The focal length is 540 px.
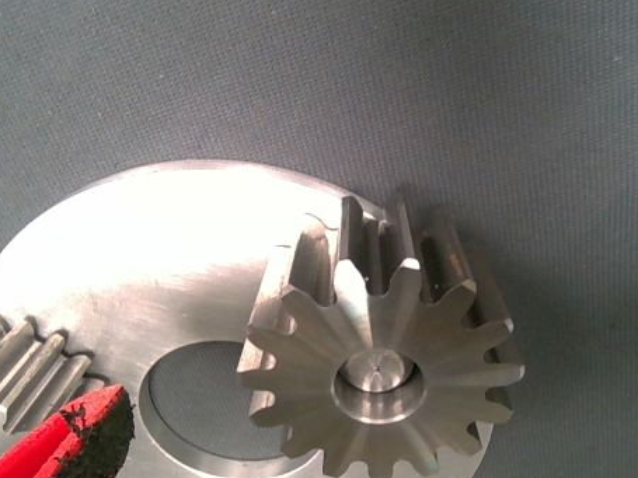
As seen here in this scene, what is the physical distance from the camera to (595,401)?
0.142m

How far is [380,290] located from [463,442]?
39 mm

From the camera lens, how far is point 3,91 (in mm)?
116

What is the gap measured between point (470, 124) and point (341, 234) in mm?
40

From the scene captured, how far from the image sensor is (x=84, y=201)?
0.119 meters

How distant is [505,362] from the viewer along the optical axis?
0.092 metres

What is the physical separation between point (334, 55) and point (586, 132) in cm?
5.5

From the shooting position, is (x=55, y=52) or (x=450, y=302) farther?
(x=55, y=52)

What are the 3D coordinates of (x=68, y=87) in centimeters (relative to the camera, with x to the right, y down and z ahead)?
(-5.1, -3.1, 11.4)

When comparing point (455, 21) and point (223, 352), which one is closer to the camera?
point (455, 21)

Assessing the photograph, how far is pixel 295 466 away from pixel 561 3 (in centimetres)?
13.3

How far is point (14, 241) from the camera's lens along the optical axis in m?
0.124

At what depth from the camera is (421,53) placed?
0.106 meters

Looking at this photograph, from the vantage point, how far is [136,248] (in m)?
0.122

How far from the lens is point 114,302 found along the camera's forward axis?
0.128 metres

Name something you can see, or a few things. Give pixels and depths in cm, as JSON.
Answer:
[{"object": "round steel plate", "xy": [131, 275], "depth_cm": 12.5}, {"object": "larger gear", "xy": [375, 362], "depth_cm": 9.9}]

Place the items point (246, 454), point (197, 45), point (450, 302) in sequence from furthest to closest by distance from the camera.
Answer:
point (246, 454)
point (197, 45)
point (450, 302)

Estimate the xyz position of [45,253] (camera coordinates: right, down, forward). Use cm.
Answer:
(-6.2, 0.3, 12.4)
